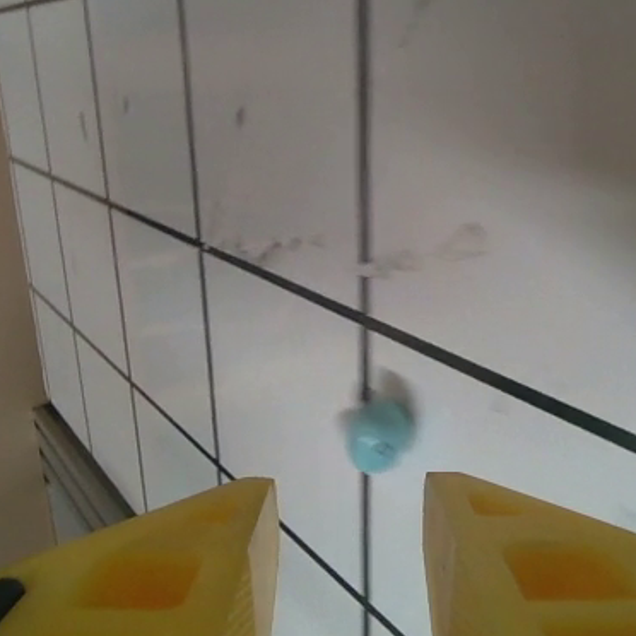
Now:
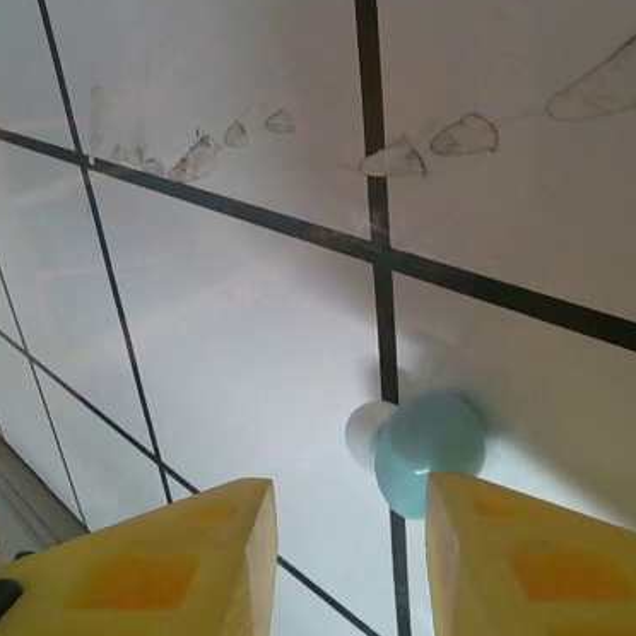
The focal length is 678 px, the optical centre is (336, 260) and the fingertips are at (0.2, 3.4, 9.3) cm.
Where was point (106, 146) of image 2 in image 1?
[217, 239]
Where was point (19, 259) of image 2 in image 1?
[140, 308]
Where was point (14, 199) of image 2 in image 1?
[146, 265]
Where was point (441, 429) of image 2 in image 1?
[388, 423]
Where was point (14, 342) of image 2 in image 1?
[121, 371]
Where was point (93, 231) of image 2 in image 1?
[199, 293]
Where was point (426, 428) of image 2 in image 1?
[377, 417]
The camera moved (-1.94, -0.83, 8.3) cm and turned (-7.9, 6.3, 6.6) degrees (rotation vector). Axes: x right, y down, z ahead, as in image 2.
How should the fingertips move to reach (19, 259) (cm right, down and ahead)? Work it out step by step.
Same point in image 1: (140, 308)
Lens distortion: small
Corrected for the turn = (140, 308) rotated by (7.9, -6.3, -6.6) degrees = (59, 242)
Shift in x = 59 - 19 = 40 px
Pixels from centre = 59 - 336 = -277 px
Depth = (focal length · move right - pixels from centre · move ahead) / shift = (678 · (-1.94) - (-277) · 8.3) / 40 = (-1315.32 - (-2299.1)) / 40 = 983.78 / 40 = 24.6 cm
Right of the camera = (x - centre x) · depth / focal length = (19 - 336) · 24.6 / 678 = -11.5 cm
Down from the camera = (y - centre y) · depth / focal length = (259 - 260) · 24.6 / 678 = 0.0 cm
From the fingertips = (right, down, depth) - fingertips = (-11.5, 0.0, 24.6) - (0.2, 3.4, 9.3) = (-11.7, -3.4, 15.3) cm
If I closed now, would that point be between the fingertips? no
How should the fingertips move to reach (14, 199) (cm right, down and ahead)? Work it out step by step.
Same point in image 1: (146, 265)
Lens distortion: small
Corrected for the turn = (146, 265) rotated by (7.9, -6.3, -6.6) degrees = (58, 197)
Shift in x = 58 - 14 = 44 px
Pixels from centre = 58 - 336 = -278 px
Depth = (focal length · move right - pixels from centre · move ahead) / shift = (678 · (-1.94) - (-278) · 8.3) / 44 = (-1315.32 - (-2307.4)) / 44 = 992.08 / 44 = 22.5 cm
Right of the camera = (x - centre x) · depth / focal length = (14 - 336) · 22.5 / 678 = -10.7 cm
Down from the camera = (y - centre y) · depth / focal length = (199 - 260) · 22.5 / 678 = -2.0 cm
From the fingertips = (right, down, depth) - fingertips = (-10.7, -2.0, 22.5) - (0.2, 3.4, 9.3) = (-10.9, -5.4, 13.2) cm
If I closed now, would that point be between the fingertips? no
